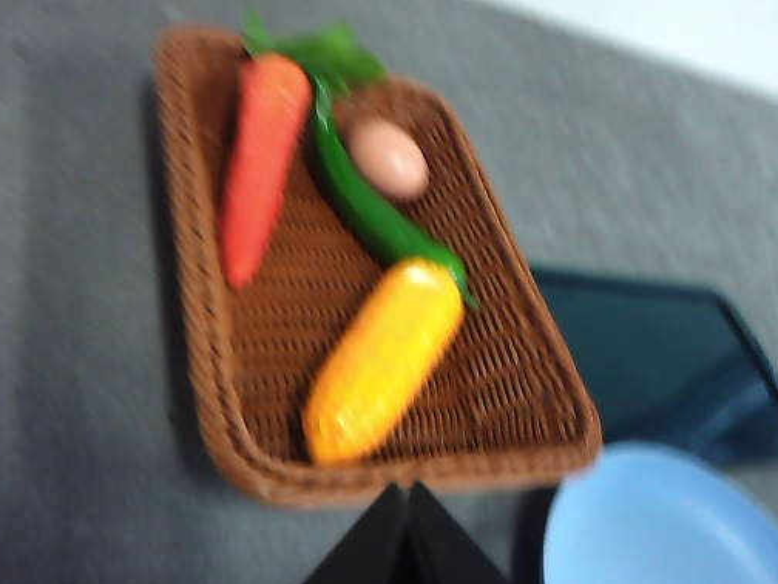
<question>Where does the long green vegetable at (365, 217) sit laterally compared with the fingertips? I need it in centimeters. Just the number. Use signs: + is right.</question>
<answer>-2.6</answer>
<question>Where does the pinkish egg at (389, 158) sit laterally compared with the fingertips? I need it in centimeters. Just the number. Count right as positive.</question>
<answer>-1.2</answer>
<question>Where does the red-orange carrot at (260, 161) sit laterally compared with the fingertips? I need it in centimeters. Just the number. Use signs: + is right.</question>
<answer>-8.1</answer>
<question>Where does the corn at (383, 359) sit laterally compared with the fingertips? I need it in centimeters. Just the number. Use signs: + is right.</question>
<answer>-1.2</answer>
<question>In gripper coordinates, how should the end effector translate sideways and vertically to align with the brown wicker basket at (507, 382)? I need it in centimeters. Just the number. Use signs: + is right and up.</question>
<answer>(5.4, -8.9)</answer>
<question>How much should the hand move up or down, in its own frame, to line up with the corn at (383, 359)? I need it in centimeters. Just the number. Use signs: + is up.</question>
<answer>-5.7</answer>
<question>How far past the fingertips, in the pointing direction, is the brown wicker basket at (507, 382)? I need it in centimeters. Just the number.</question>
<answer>24.6</answer>
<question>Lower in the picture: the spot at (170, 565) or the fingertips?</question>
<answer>the spot at (170, 565)</answer>
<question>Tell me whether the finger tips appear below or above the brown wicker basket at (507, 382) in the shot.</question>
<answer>below</answer>
